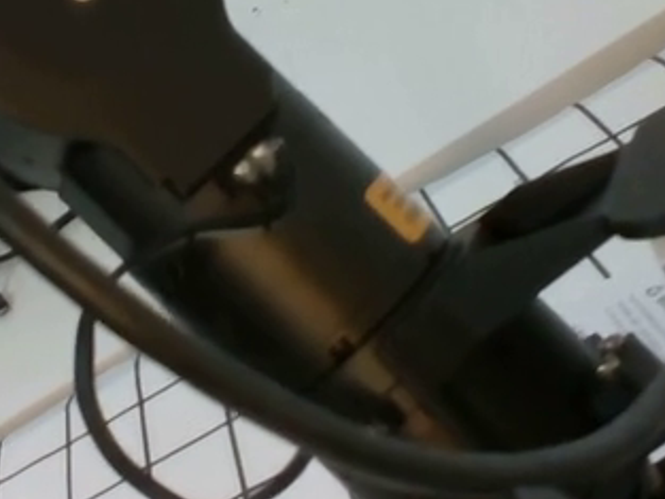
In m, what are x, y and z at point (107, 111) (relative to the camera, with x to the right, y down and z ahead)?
(-0.045, -0.028, 0.257)

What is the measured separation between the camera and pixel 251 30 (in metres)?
0.827

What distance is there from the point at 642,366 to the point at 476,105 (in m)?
0.341

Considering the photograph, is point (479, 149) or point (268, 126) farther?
point (479, 149)

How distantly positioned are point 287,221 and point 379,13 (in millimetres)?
501

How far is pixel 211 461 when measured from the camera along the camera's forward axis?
1.651 ft

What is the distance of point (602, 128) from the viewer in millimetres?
553

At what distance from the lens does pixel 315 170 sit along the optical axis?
0.272 m

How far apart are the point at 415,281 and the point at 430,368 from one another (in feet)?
0.062

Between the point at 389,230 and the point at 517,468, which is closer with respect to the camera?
the point at 517,468

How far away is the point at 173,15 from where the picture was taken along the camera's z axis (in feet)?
0.866

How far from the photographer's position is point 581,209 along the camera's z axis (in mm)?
266

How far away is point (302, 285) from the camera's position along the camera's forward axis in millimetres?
267

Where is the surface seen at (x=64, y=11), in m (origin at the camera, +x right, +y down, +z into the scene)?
(-0.054, -0.049, 0.258)

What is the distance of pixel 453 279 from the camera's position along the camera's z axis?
0.272 m

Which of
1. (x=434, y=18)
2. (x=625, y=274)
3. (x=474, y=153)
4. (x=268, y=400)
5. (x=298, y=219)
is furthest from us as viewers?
(x=434, y=18)

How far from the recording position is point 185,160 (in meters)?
0.260

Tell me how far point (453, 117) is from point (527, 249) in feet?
1.181

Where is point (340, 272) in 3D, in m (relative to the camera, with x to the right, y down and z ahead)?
(0.002, 0.005, 0.268)

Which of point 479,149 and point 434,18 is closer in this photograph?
point 479,149

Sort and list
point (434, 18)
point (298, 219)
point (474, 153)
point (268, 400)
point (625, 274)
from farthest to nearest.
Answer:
point (434, 18) → point (474, 153) → point (625, 274) → point (298, 219) → point (268, 400)

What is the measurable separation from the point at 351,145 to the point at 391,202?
1.6 cm

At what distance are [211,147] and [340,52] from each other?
0.483 meters
